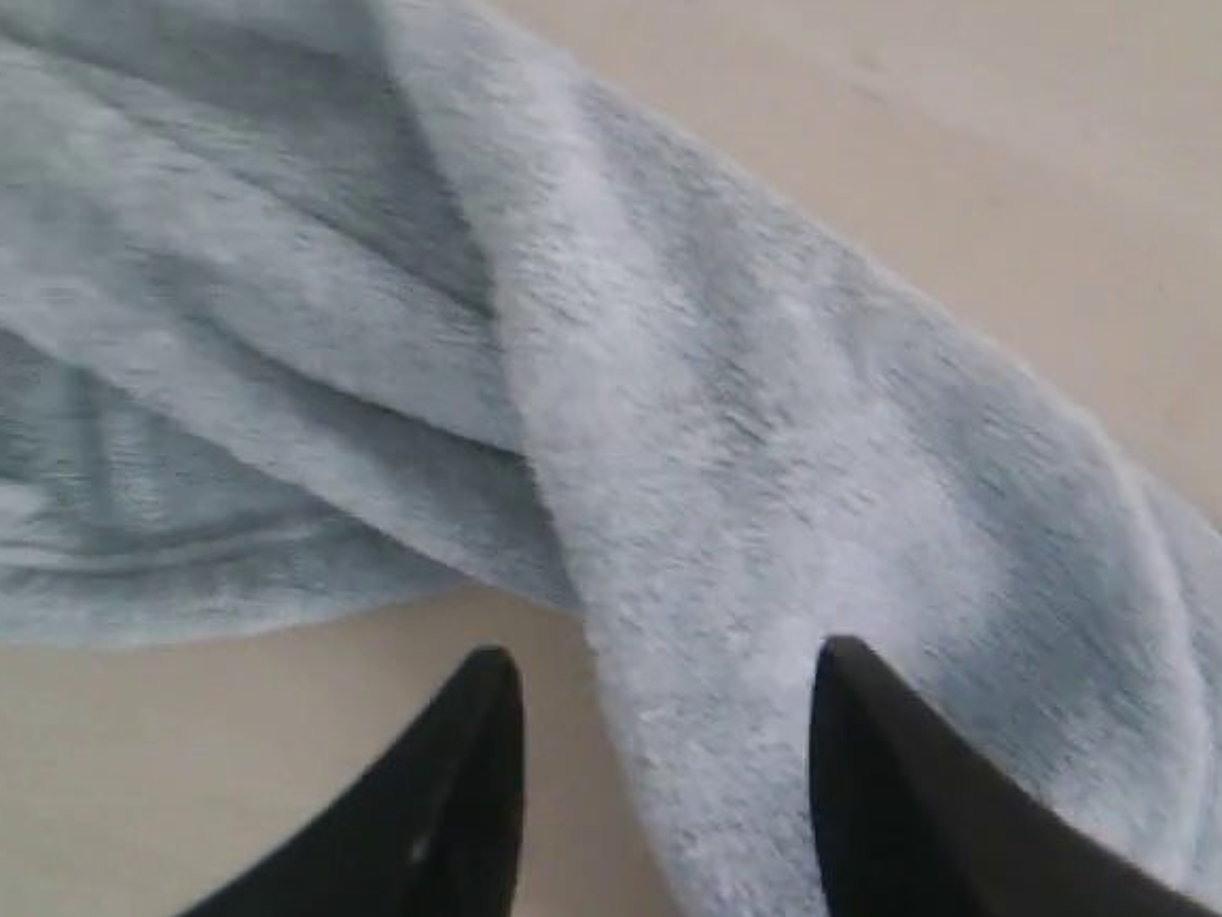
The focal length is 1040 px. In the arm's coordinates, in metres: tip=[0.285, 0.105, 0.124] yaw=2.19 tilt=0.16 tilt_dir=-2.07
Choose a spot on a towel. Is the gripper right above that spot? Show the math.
Towel: at (795, 490)
Going straight down, the gripper lands at: (685, 523)
Error right in the image ≈ 0.020 m
Error up in the image ≈ 0.006 m
Image right, in the arm's axes = (cos(yaw), sin(yaw)) = (cos(2.19), sin(2.19)) = (-0.580, 0.814)
Image up, in the arm's axes = (-sin(yaw), cos(yaw)) = (-0.814, -0.580)
Move = error right × image right + error up × image up = 0.020 × (-0.580, 0.814) + 0.006 × (-0.814, -0.580) = (-0.016, 0.013) m
Target = tip + move = (0.285, 0.105) + (-0.016, 0.013) = (0.269, 0.118) m
Distance to move = √((-0.016)² + 0.013²) = 0.021 m
Lined up (within 0.02 m)? 0.021 ≥ 0.02, so no
